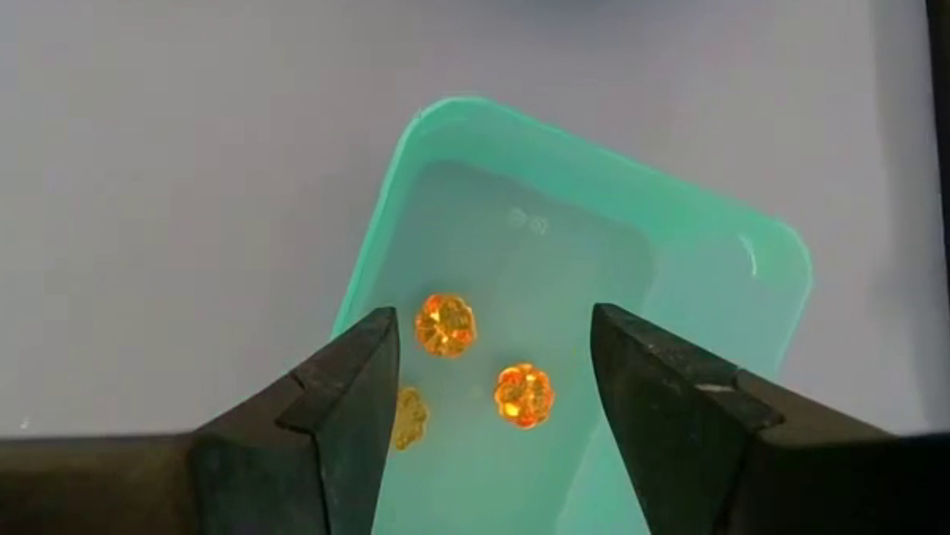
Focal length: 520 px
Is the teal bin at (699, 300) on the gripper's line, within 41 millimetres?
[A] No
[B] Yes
[A]

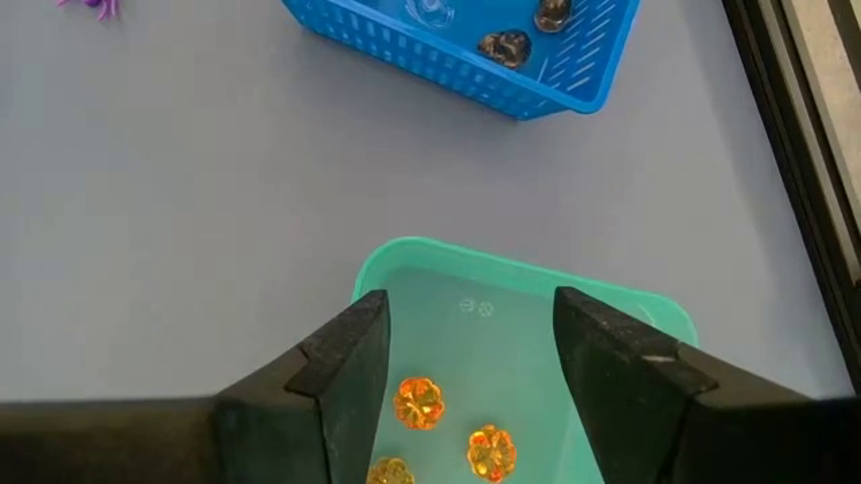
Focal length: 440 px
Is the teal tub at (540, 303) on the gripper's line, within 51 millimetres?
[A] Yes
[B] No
[B]

